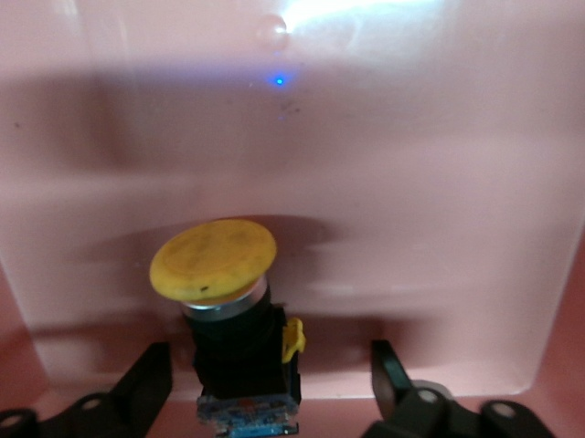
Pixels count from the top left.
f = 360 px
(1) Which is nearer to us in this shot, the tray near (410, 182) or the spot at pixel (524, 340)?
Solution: tray near (410, 182)
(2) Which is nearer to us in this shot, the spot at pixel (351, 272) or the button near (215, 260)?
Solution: button near (215, 260)
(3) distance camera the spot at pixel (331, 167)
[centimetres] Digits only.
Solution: 11.9
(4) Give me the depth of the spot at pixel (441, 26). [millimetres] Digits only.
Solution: 102
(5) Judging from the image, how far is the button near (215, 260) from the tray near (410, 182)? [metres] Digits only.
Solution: 0.070
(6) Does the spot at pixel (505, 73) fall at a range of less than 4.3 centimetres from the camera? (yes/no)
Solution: no
